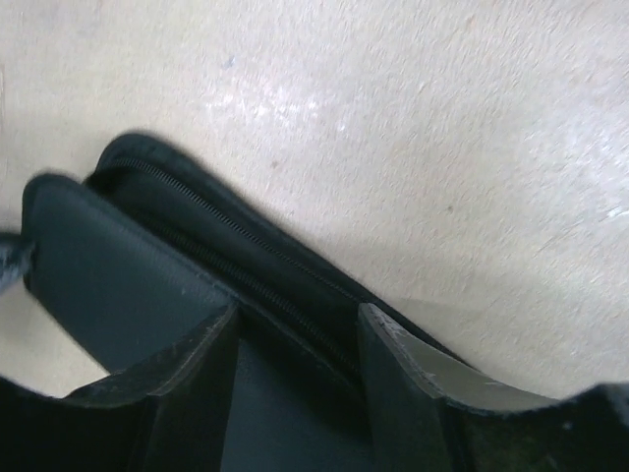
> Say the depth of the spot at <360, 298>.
16.1 cm
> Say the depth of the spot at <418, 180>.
15.2 cm
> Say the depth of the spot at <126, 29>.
18.1 cm
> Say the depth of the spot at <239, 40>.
16.5 cm
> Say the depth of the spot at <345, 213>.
16.2 cm
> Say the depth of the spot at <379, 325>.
11.7 cm
